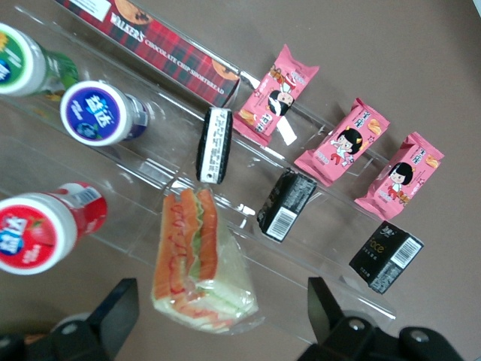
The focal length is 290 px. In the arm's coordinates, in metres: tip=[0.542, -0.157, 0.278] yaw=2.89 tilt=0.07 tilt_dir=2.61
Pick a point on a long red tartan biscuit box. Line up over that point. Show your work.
Long red tartan biscuit box: pixel (121, 20)
Spot straight below the gripper: (225, 232)
Offset right in the image ≈ -0.096 m
Offset up in the image ≈ 0.194 m
Image right, in the arm's axes = (cos(yaw), sin(yaw)) = (cos(2.89), sin(2.89)) = (-0.969, 0.249)
Image up, in the arm's axes = (-sin(yaw), cos(yaw)) = (-0.249, -0.969)
Move = offset right * image right + offset up * image up = -0.096 * (-0.969, 0.249) + 0.194 * (-0.249, -0.969) = (0.045, -0.212) m
Goal = tip + move = (0.542, -0.157) + (0.045, -0.212) = (0.587, -0.369) m
Length of the move = sqrt(0.045^2 + (-0.212)^2) = 0.217 m
Already lined up (within 0.02 m)? 0.217 >= 0.02, so no
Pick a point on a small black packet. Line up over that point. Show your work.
Small black packet: pixel (391, 248)
Spot straight below the gripper: (225, 232)
Offset right in the image ≈ 0.181 m
Offset up in the image ≈ -0.049 m
Image right, in the arm's axes = (cos(yaw), sin(yaw)) = (cos(2.89), sin(2.89)) = (-0.969, 0.249)
Image up, in the arm's axes = (-sin(yaw), cos(yaw)) = (-0.249, -0.969)
Move = offset right * image right + offset up * image up = 0.181 * (-0.969, 0.249) + (-0.049) * (-0.249, -0.969) = (-0.163, 0.093) m
Goal = tip + move = (0.542, -0.157) + (-0.163, 0.093) = (0.379, -0.064) m
Length of the move = sqrt((-0.163)^2 + 0.093^2) = 0.188 m
Already lined up (within 0.02 m)? 0.188 >= 0.02, so no
